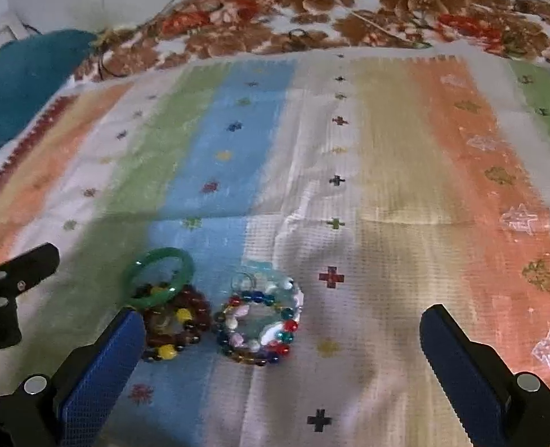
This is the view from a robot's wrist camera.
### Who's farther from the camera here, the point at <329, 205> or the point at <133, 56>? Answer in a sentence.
The point at <133, 56> is deeper.

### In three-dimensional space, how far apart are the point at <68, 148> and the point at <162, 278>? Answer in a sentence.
I get 368 mm.

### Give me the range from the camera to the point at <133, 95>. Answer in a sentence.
I'd estimate 595 mm.

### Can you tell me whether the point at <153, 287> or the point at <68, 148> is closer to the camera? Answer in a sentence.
The point at <153, 287> is nearer.

